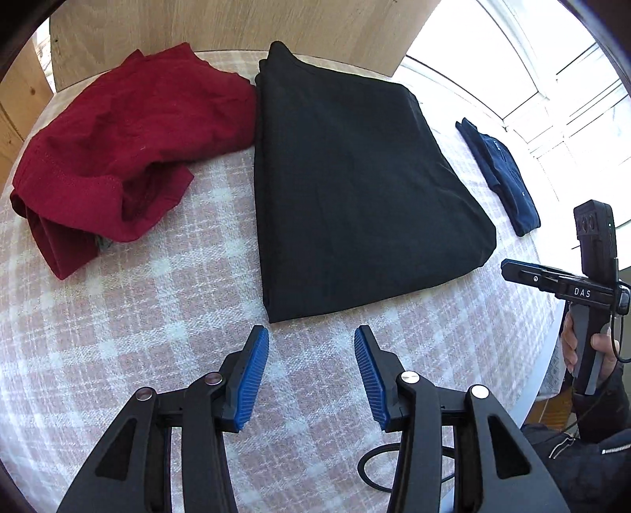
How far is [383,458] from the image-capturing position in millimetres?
129

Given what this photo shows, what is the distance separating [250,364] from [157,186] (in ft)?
0.354

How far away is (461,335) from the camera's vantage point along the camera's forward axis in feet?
0.613

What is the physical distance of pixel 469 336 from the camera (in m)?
0.191

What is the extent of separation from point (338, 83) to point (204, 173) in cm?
16.9

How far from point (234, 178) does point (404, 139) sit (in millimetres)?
177

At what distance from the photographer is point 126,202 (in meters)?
0.094

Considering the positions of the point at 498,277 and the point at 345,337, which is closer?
the point at 345,337

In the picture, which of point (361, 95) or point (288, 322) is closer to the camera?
point (288, 322)

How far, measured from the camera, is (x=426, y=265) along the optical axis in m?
0.179

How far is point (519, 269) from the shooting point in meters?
0.177

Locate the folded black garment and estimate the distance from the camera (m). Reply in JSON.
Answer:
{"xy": [354, 181], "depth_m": 0.170}

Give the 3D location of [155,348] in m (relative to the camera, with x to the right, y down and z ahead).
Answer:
(-0.087, 0.045, 0.108)

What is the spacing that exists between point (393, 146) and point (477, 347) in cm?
21.4

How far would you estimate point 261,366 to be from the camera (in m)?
0.099

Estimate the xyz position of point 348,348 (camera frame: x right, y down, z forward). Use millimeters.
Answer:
(22, 51, 146)

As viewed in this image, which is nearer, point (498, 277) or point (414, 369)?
point (414, 369)

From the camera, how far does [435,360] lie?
6.63 inches

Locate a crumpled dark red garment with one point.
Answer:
[118, 134]
